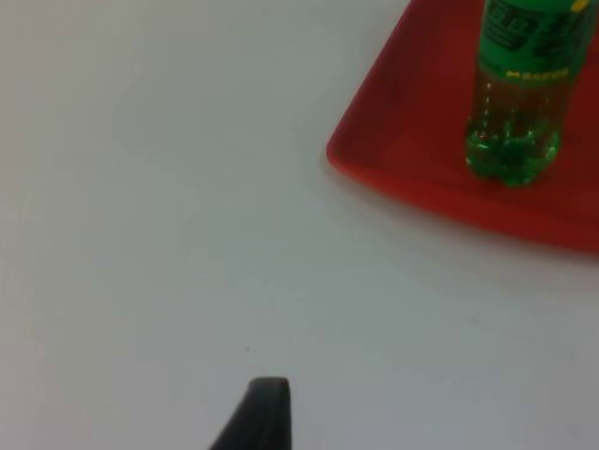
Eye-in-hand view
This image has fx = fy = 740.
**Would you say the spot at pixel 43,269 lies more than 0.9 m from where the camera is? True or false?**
false

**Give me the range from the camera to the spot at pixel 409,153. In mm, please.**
539 mm

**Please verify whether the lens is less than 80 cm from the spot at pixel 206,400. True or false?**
true

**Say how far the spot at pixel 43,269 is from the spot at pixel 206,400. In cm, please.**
15.1 cm

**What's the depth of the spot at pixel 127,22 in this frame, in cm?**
66.8 cm

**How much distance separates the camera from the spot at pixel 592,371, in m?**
0.426 m

